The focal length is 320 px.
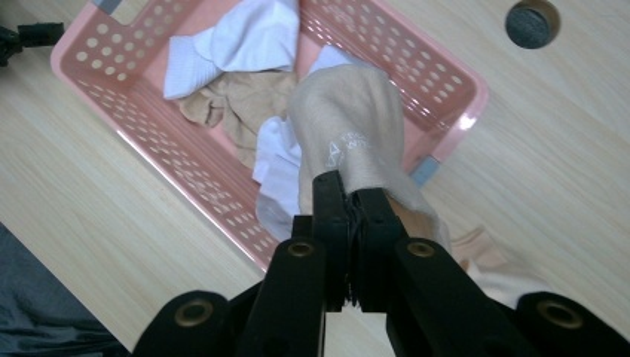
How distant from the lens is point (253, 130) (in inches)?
12.15

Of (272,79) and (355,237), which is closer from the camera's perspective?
(355,237)

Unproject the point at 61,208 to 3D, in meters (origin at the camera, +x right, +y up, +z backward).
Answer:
(-0.280, -0.034, -0.355)

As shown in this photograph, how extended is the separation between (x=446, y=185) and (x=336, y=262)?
0.861 feet

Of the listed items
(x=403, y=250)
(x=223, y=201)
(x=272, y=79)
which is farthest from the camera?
(x=272, y=79)

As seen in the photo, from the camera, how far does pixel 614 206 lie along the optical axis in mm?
296

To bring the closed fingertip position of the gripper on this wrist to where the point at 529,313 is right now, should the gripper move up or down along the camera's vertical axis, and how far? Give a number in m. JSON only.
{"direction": "down", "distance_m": 0.017}

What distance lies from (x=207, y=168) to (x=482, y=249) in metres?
0.281

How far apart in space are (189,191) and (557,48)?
360 millimetres

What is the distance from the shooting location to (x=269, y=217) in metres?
0.314

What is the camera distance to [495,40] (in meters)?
0.312

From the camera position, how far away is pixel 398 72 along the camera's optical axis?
0.302 metres

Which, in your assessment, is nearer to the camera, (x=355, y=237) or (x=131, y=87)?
(x=355, y=237)

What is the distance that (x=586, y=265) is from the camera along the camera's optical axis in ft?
0.973

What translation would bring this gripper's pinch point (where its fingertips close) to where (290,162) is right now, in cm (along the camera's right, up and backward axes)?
(-3.2, 2.1, -19.6)

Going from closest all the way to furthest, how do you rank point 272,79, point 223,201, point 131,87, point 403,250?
point 403,250
point 223,201
point 272,79
point 131,87

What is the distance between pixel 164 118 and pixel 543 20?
1.297 ft

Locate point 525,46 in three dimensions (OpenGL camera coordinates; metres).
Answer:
(0.204, 0.127, -0.310)

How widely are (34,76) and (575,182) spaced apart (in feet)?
1.894

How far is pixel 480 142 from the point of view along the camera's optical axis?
310mm

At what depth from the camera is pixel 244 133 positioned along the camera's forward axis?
316 mm

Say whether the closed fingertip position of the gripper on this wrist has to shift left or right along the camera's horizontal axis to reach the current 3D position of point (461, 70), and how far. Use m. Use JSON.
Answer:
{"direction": "right", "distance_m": 0.098}

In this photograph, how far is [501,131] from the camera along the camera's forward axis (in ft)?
1.011

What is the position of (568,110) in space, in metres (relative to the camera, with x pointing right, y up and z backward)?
(0.240, 0.064, -0.302)

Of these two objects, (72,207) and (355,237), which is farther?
(72,207)

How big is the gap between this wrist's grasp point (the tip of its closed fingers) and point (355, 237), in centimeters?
2.8

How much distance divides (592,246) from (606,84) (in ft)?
0.497
